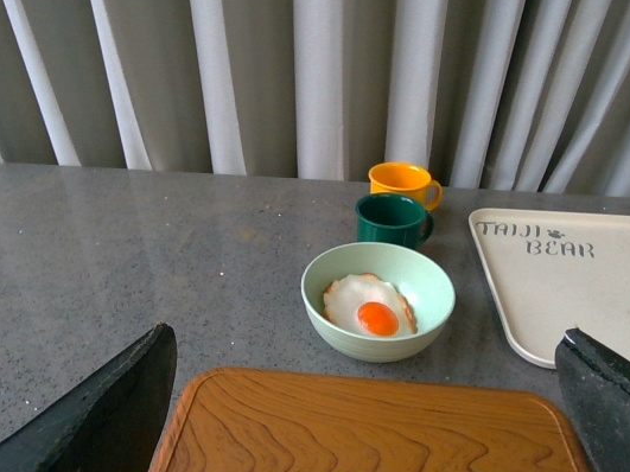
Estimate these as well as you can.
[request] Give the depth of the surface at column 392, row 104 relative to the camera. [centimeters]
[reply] 64.0 cm
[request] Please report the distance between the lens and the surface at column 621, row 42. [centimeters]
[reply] 55.6 cm
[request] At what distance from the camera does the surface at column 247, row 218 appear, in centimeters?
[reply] 60.1 cm
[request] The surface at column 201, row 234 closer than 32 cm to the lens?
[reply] no
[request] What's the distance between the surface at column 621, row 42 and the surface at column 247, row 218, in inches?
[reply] 19.6 in
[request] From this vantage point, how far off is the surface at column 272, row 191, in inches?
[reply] 26.2 in
